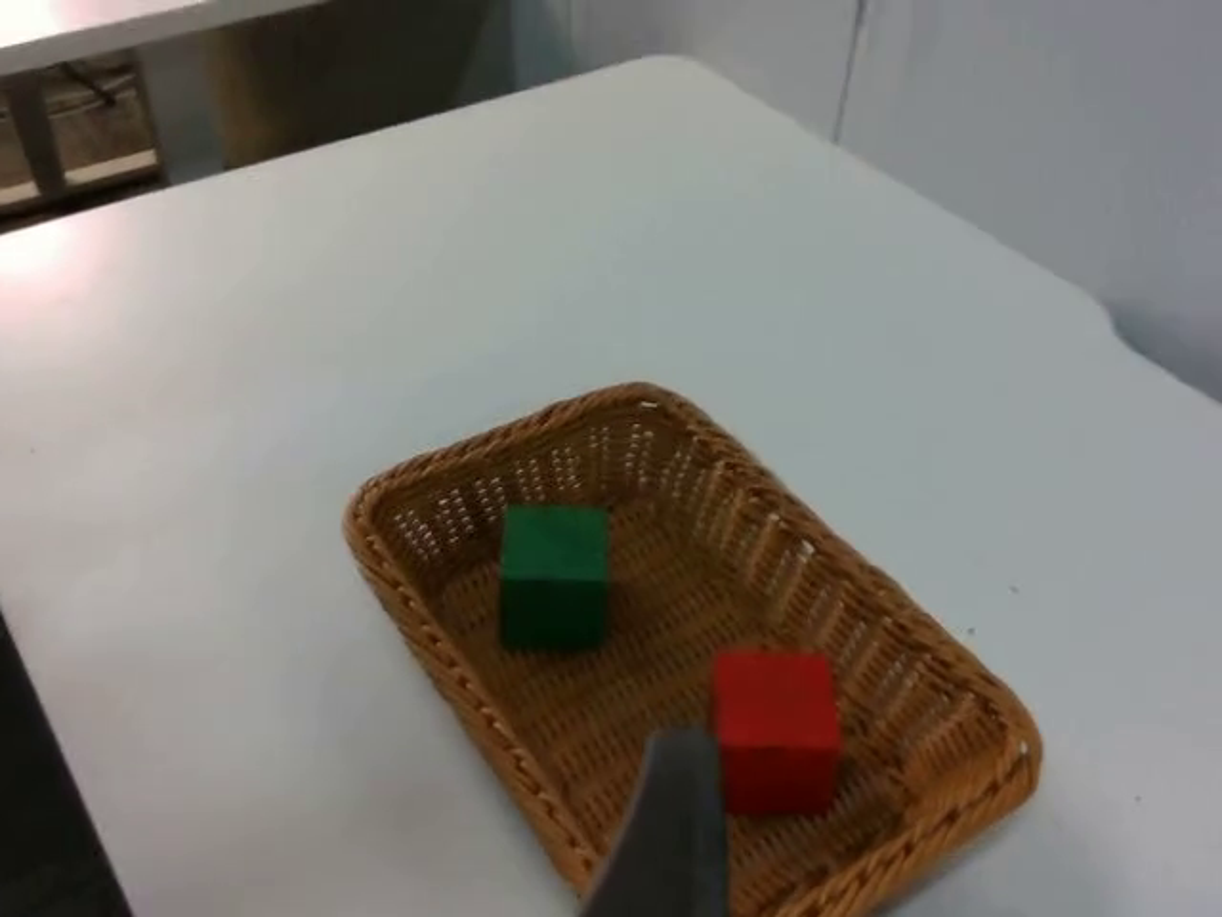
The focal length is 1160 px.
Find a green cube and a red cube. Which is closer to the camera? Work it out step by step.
Green cube: at (554, 549), depth ≈ 53.5 cm
Red cube: at (774, 702), depth ≈ 47.5 cm
Compare the depths: 47.5 < 53.5
Answer: red cube
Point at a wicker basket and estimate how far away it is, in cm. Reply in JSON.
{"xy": [722, 562], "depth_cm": 59.3}
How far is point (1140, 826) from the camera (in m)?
0.512
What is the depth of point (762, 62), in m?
0.988
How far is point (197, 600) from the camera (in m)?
0.582
